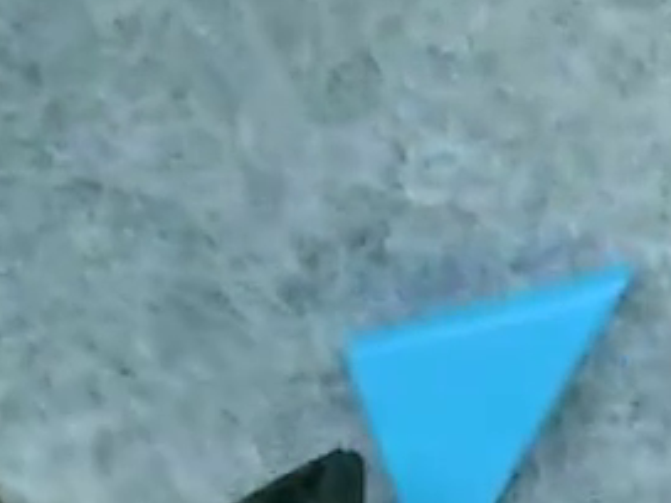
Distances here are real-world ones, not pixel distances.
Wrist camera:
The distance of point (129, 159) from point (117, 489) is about 1.8 inches.
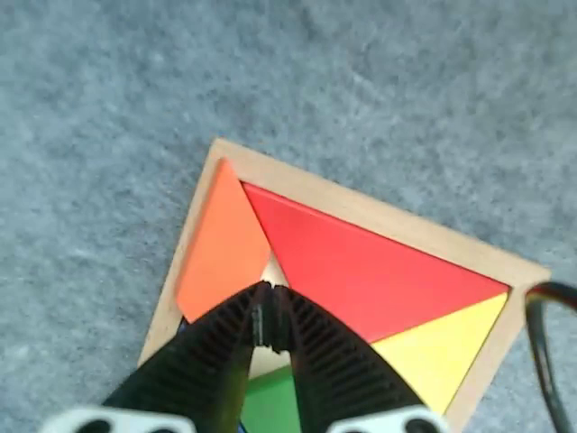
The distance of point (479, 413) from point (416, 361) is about 1.7 inches.
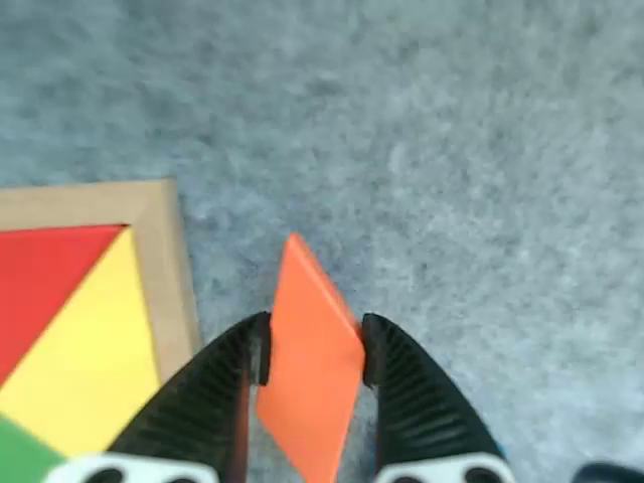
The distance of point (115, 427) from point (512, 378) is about 4.6 inches.
